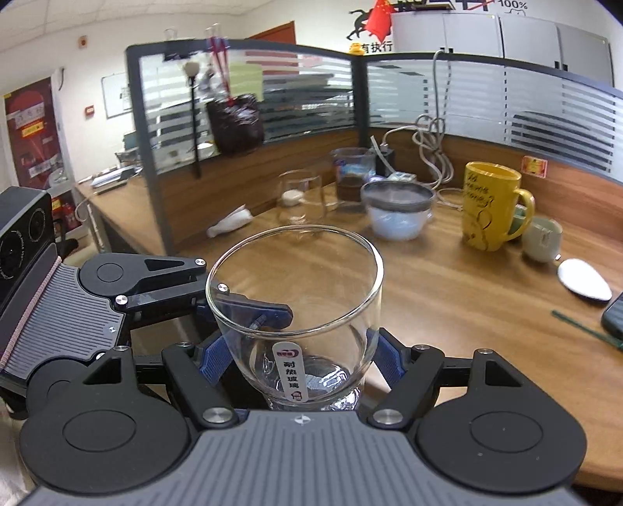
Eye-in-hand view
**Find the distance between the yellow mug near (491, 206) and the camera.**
13 inches

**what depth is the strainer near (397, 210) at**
15 inches

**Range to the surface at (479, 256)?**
15 inches

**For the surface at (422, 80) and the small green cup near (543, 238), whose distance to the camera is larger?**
the surface at (422, 80)

